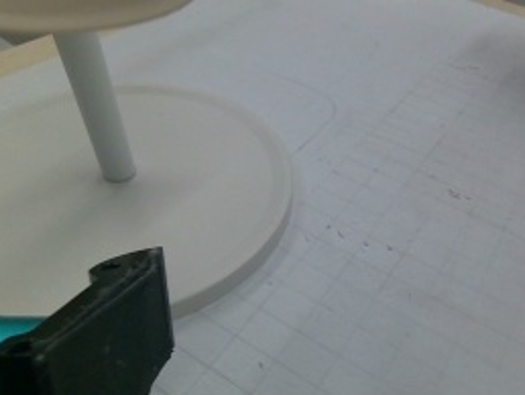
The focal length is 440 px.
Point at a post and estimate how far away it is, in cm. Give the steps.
Position in the image: (96, 113)
Opposite edges: (80, 111), (115, 99)
Size in pixels = √((115 - 80)² + (111 - 99)²) = 37 px
Actual size ≈ 1.8 cm
Depth = focal length · actual size / size in pixels = 440 · 1.8 / 37 = 21.4 cm
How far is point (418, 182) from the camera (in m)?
0.311
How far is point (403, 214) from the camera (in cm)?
28.7
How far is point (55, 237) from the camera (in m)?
0.227
